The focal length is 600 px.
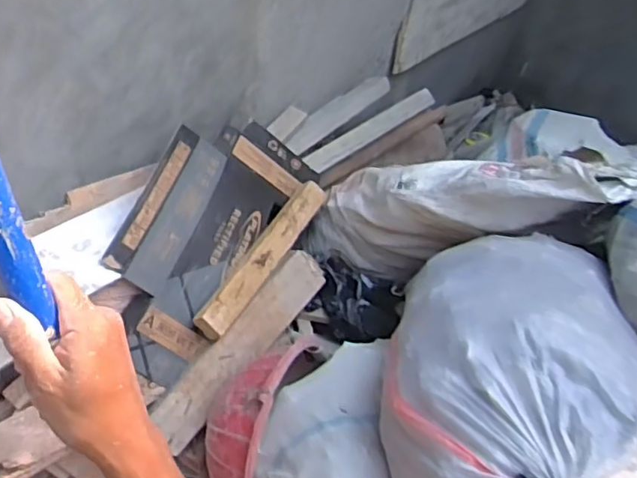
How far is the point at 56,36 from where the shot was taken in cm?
103.2

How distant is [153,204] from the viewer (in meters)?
1.205

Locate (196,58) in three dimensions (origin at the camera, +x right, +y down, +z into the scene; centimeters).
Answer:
(-27.4, -40.2, 131.8)

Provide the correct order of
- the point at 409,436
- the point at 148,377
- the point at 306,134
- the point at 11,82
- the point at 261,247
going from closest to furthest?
the point at 409,436, the point at 11,82, the point at 148,377, the point at 261,247, the point at 306,134

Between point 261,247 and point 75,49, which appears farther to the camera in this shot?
point 261,247

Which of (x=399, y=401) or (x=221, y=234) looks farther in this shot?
(x=221, y=234)

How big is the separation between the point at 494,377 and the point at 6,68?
91.3 centimetres

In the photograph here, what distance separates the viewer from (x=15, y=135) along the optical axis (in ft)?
3.478

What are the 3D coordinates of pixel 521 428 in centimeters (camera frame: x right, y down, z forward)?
(23.5, 22.5, 75.9)

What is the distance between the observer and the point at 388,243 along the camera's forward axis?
1388 mm

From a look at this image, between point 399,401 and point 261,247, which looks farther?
point 261,247

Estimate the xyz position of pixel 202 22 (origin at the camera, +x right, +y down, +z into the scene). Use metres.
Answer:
(-0.252, -0.468, 1.275)

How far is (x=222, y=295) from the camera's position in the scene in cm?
120.1

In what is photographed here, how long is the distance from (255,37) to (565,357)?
3.278 ft

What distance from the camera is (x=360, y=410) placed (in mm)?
999

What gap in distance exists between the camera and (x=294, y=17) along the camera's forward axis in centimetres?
152.1

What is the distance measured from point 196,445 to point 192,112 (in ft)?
2.443

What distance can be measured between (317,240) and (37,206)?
0.650m

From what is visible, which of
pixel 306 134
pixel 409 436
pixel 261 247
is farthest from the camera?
pixel 306 134

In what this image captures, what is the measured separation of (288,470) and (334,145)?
1007 millimetres

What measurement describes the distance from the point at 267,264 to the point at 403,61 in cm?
101.8

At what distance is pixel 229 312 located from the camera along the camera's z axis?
119.0cm

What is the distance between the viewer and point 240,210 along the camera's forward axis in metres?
1.334
